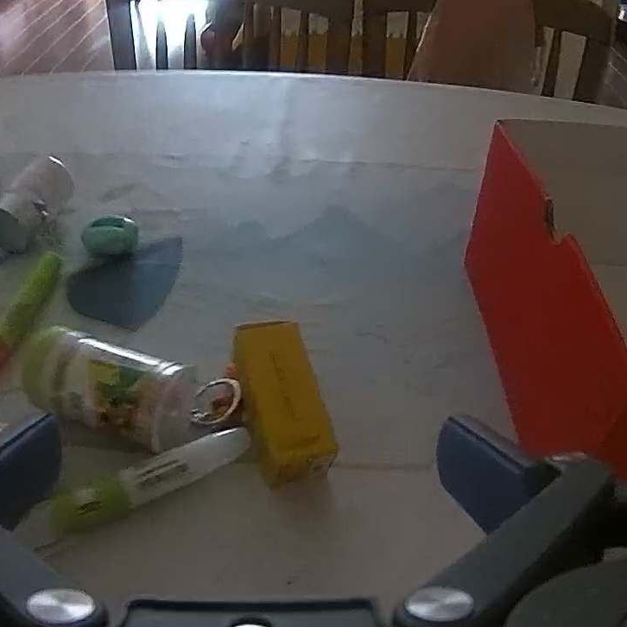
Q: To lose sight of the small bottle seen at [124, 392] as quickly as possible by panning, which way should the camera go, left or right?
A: right
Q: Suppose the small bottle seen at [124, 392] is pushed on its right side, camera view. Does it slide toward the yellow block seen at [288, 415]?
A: no
